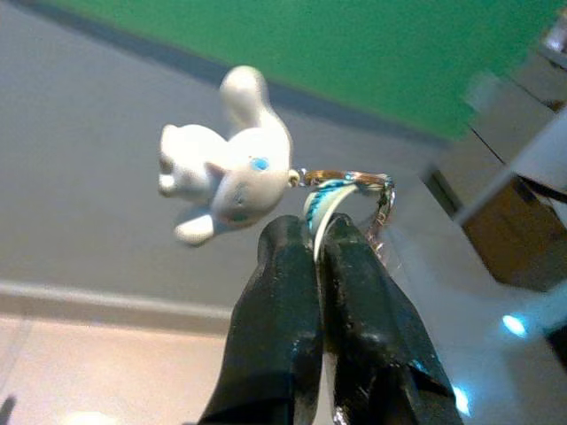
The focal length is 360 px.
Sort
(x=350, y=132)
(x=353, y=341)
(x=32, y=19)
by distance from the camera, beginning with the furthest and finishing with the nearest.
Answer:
(x=350, y=132) > (x=32, y=19) > (x=353, y=341)

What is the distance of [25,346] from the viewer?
715 millimetres

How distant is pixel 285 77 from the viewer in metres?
0.44

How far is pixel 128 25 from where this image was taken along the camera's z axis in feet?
1.27

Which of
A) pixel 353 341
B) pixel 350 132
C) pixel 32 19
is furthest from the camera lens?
pixel 350 132

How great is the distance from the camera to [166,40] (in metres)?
0.40

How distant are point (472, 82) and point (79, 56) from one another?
19.10 inches

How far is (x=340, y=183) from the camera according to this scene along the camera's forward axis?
3.79 inches

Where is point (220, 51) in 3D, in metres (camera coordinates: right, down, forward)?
(-0.074, -0.182, 0.413)

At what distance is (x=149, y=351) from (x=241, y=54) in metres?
0.67

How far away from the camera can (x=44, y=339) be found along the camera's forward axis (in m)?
0.73

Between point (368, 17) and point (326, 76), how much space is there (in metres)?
0.08

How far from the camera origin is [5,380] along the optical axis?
673mm

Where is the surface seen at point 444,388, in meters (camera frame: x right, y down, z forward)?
(0.026, 0.029, 0.058)

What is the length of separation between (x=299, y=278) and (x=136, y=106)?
0.46 metres

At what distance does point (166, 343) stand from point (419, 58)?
0.75m

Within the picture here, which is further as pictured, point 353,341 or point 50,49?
point 50,49

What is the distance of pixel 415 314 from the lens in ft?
0.21

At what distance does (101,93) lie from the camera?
0.44 m

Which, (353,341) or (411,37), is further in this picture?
(411,37)

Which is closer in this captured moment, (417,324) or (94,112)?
(417,324)

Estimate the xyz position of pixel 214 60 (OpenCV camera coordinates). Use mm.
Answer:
(-81, -175, 421)

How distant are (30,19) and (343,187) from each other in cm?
45.1
